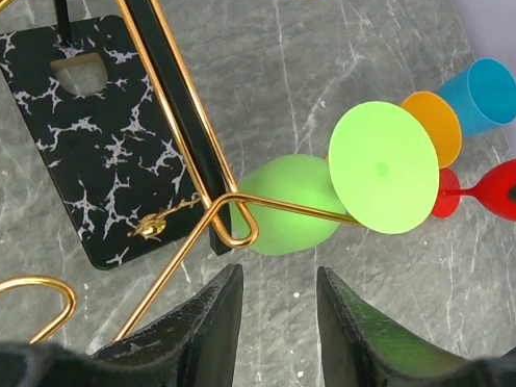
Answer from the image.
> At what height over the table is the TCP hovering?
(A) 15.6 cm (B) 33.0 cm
(B) 33.0 cm
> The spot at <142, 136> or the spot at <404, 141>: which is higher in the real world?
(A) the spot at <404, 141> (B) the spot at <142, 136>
(A) the spot at <404, 141>
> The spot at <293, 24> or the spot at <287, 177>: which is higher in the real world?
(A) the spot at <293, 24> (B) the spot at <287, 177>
(B) the spot at <287, 177>
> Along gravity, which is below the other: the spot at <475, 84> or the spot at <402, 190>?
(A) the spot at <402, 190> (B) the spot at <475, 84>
(B) the spot at <475, 84>
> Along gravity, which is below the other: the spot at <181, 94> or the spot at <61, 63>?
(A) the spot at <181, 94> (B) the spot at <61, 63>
(B) the spot at <61, 63>
